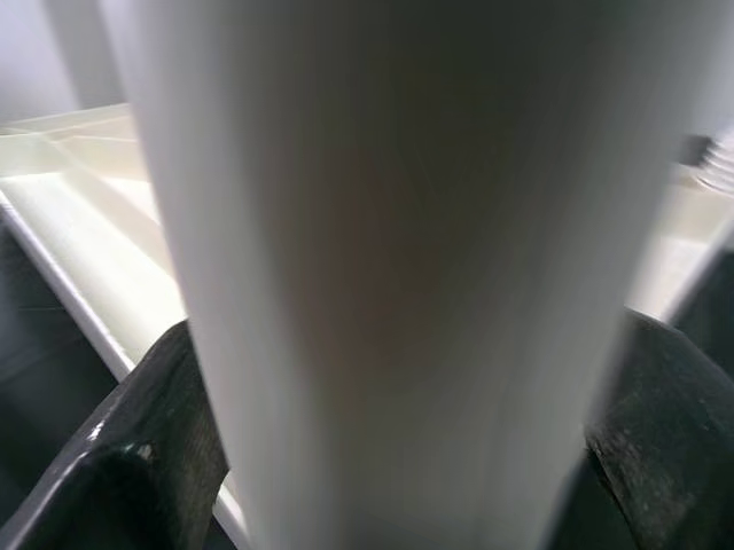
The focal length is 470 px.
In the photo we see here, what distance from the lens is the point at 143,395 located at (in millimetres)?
60

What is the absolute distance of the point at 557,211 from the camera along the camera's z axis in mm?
64

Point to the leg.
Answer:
[390, 275]

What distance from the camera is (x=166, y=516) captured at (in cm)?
6.2

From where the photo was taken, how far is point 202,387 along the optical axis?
0.218 feet

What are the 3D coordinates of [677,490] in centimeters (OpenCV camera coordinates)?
(4.0, 2.8, 5.9)

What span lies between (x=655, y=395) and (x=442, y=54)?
53 millimetres

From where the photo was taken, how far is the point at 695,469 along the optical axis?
0.057 meters

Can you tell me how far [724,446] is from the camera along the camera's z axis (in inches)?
2.20

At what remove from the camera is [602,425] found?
2.67 inches

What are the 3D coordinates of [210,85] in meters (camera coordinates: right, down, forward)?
(-0.020, -0.023, 0.058)

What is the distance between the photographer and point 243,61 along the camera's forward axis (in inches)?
1.99
